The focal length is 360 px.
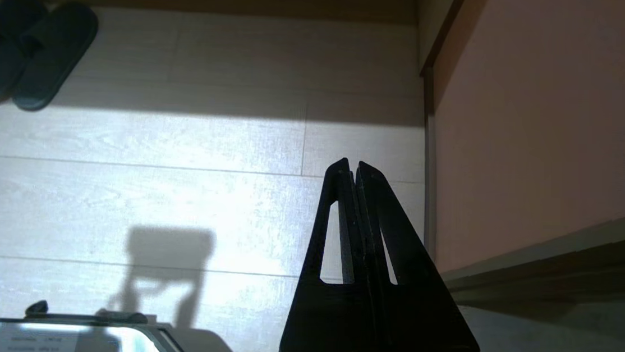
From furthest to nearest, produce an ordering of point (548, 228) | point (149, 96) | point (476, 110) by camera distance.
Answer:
point (149, 96)
point (476, 110)
point (548, 228)

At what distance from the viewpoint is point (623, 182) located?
9.50 inches

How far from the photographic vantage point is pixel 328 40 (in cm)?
83.2

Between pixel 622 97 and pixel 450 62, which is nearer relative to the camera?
pixel 622 97

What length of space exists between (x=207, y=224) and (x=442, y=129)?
18.72 inches

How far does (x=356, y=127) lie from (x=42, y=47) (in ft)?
2.246

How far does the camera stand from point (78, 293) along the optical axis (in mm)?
663

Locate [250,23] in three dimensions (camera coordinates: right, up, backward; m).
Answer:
(-0.141, 0.350, -0.847)

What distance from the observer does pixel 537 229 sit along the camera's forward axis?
34.0cm

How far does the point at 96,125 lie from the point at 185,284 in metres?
0.387

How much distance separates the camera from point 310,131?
2.491ft

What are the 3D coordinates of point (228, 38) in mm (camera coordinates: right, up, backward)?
(-189, 311, -835)

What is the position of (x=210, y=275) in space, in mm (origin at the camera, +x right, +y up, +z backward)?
(-186, -182, -670)

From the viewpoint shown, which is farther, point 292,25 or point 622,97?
point 292,25

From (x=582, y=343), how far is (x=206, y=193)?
0.745m

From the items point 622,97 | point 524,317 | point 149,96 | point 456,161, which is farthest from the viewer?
point 149,96

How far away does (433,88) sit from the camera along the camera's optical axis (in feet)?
2.412

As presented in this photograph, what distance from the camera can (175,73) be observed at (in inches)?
31.82

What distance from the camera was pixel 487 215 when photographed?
0.451m

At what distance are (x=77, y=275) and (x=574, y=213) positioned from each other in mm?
767

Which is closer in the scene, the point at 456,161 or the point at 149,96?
the point at 456,161

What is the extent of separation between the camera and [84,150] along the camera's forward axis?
753 mm

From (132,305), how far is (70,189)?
265 mm
